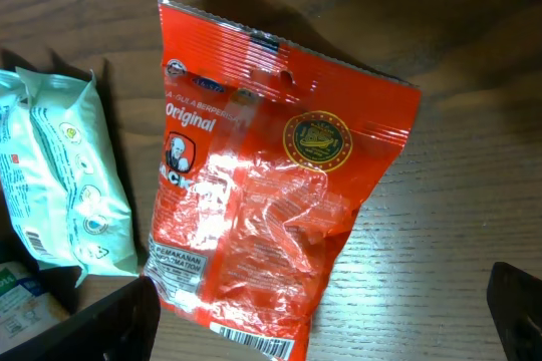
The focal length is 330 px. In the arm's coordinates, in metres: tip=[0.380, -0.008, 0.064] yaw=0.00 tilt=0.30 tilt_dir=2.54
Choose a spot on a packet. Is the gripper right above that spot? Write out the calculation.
Packet: pixel (69, 211)
Spot straight below the gripper: (346, 224)
Gap right in the picture ~ -0.163 m
Gap up in the picture ~ -0.009 m, after correcting for the viewing angle (in raw pixels, the point is above the landing spot)
Picture right, in the arm's axes = (cos(yaw), sin(yaw)) = (cos(0.00), sin(0.00)) = (1.000, 0.000)
Picture up, in the arm's axes = (-sin(yaw), cos(yaw)) = (0.000, 1.000)
Move = gap right * picture right + gap up * picture up = -0.163 * (1.000, 0.000) + (-0.009) * (0.000, 1.000) = (-0.163, -0.009) m
Goal = tip + move = (0.380, -0.008) + (-0.163, -0.009) = (0.217, -0.017) m
Length of the move = sqrt((-0.163)**2 + (-0.009)**2) = 0.163 m
Lined up (within 0.02 m)? 0.163 >= 0.02, so no
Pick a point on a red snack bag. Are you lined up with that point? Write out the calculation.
Red snack bag: pixel (290, 123)
Spot straight below the gripper: (346, 224)
Gap right in the picture ~ -0.023 m
Gap up in the picture ~ 0.045 m
Picture right, in the arm's axes = (cos(yaw), sin(yaw)) = (cos(0.00), sin(0.00)) = (1.000, 0.000)
Picture up, in the arm's axes = (-sin(yaw), cos(yaw)) = (0.000, 1.000)
Move = gap right * picture right + gap up * picture up = -0.023 * (1.000, 0.000) + 0.045 * (0.000, 1.000) = (-0.023, 0.045) m
Goal = tip + move = (0.380, -0.008) + (-0.023, 0.045) = (0.357, 0.037) m
Length of the move = sqrt((-0.023)**2 + 0.045**2) = 0.051 m
Lined up (within 0.02 m)? 0.051 >= 0.02, so no
